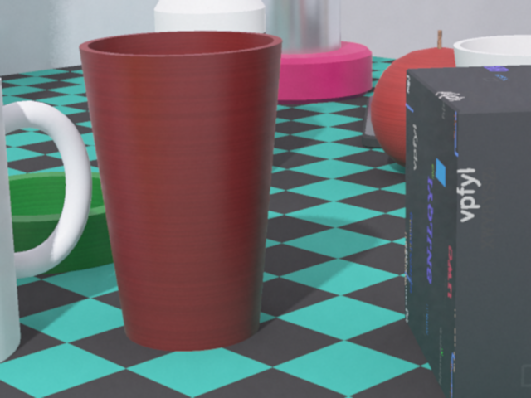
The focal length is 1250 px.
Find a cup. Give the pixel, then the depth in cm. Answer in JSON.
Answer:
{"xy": [186, 178], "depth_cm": 42.8}

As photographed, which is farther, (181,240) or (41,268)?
(41,268)

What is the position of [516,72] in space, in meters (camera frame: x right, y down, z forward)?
(0.088, -0.044, 0.438)

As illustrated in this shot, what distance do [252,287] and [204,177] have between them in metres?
0.051

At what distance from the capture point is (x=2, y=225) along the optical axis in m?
0.441

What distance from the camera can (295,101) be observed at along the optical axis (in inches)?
37.04

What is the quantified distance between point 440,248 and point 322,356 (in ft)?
0.223

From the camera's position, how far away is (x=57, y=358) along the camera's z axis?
447mm

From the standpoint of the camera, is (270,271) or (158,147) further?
(270,271)

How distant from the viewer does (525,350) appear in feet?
1.274

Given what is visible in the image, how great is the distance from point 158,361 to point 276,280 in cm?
9.9

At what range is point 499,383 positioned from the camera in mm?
391

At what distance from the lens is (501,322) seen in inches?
15.18

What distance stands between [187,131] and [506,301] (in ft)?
0.396

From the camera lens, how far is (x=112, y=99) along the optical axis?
16.80 inches

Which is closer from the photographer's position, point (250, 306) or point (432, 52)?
point (250, 306)

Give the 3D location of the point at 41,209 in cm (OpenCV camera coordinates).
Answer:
(-11.2, 0.5, 62.5)

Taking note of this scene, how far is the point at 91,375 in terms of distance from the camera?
16.98 inches
